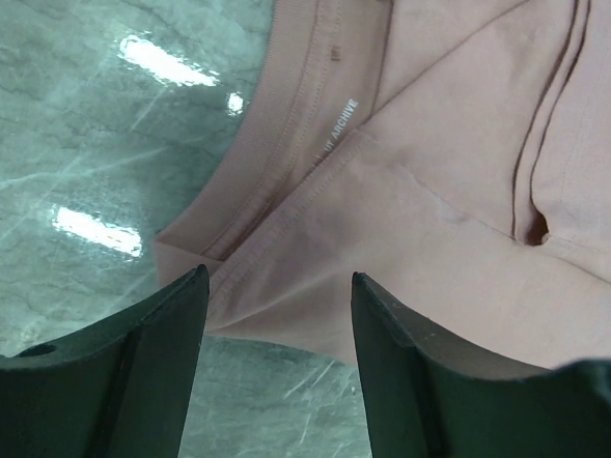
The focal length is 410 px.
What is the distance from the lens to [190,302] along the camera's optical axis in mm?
123

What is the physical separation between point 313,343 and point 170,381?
9.9 cm

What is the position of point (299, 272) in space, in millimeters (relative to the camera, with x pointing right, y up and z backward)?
(-3, -18, -172)

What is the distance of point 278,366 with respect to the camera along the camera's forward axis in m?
0.211

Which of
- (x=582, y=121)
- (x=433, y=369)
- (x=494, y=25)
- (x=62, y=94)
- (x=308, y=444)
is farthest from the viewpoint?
(x=308, y=444)

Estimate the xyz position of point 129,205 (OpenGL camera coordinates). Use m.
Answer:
(-0.075, 0.010, -0.170)

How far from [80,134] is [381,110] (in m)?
0.127

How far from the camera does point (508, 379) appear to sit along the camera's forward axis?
4.2cm

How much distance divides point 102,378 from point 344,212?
122 mm

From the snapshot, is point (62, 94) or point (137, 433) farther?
point (62, 94)

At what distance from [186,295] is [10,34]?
118 millimetres

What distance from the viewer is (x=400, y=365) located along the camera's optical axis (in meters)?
0.081

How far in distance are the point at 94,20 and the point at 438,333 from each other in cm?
16.0

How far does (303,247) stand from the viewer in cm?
17.1

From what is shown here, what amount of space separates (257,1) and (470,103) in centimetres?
10.5

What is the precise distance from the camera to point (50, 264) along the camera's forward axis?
0.168m

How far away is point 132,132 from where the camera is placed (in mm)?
163

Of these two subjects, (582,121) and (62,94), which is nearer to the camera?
(62,94)

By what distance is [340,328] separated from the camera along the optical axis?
195 millimetres

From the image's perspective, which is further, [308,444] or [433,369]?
[308,444]

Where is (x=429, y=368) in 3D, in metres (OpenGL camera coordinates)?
(0.020, -0.023, -0.066)

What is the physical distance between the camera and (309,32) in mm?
170

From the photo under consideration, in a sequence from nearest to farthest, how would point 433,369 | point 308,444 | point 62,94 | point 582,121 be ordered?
1. point 433,369
2. point 62,94
3. point 582,121
4. point 308,444
